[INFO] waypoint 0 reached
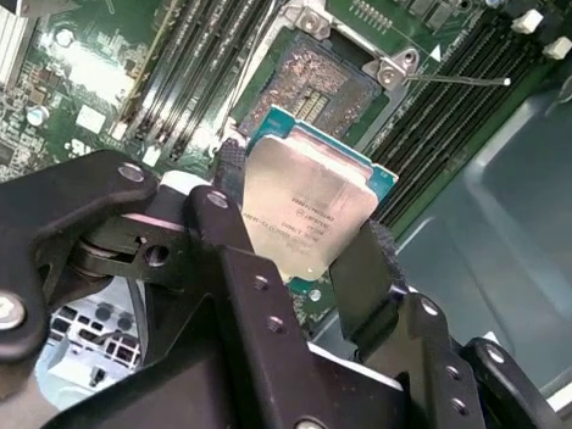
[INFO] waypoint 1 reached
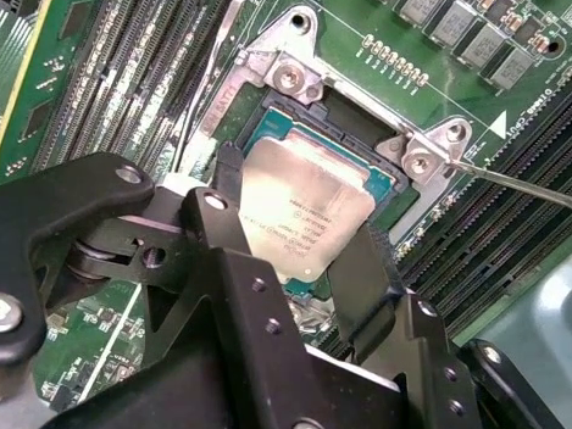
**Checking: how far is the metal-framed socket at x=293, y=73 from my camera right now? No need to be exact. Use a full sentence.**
The distance from the camera to the metal-framed socket at x=293, y=73 is 13 cm.

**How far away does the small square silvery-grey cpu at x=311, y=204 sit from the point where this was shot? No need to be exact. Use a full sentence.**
In camera coordinates, the small square silvery-grey cpu at x=311, y=204 has a depth of 15 cm.

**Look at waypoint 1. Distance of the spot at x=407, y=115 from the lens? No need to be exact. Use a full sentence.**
The spot at x=407, y=115 sits 15 cm from the camera.

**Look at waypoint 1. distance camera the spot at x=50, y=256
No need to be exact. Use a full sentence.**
Relative to the camera, the spot at x=50, y=256 sits at a depth of 8 cm.

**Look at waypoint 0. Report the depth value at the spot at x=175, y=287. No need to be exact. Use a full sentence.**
The estimated depth of the spot at x=175, y=287 from the camera is 11 cm.

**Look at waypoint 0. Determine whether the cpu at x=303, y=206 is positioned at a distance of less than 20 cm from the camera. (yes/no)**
Yes.

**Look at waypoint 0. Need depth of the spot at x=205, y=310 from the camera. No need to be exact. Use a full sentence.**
By my estimate, the spot at x=205, y=310 is 9 cm from the camera.

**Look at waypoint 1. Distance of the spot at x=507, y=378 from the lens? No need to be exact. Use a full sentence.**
The camera is separated from the spot at x=507, y=378 by 11 cm.

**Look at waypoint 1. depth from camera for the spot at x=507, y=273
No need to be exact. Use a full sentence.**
From the lens, the spot at x=507, y=273 is about 17 cm away.

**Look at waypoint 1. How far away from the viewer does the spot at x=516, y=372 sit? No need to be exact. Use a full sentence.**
The range from the camera to the spot at x=516, y=372 is 11 cm.

